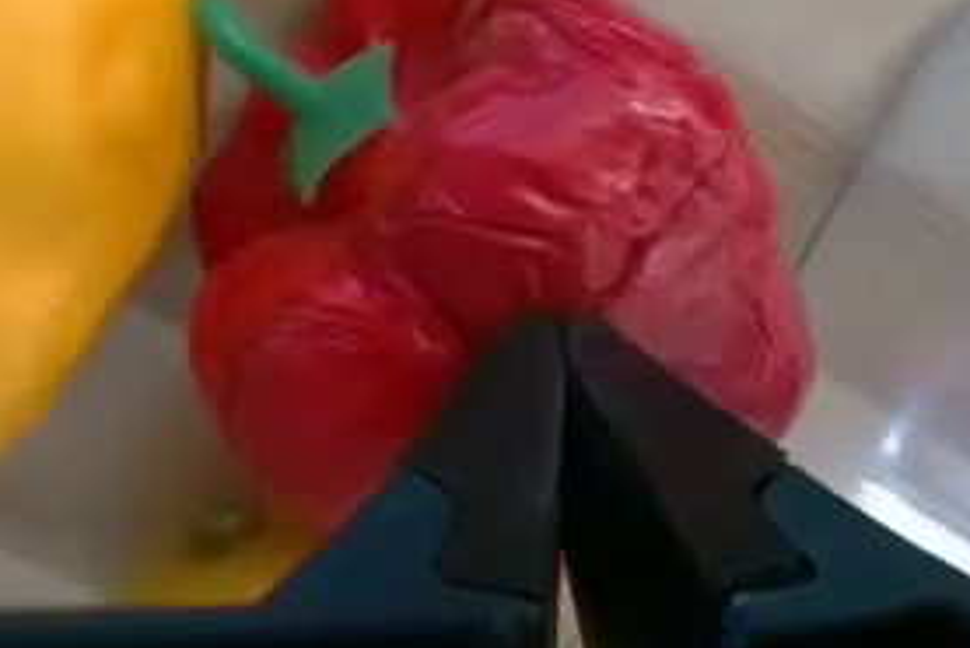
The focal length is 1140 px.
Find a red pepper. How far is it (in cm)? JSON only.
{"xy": [555, 190], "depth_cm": 10.7}
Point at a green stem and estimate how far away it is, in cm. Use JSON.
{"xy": [274, 71], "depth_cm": 12.6}
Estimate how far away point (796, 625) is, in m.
0.055
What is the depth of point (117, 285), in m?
0.123
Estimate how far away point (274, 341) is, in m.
0.111
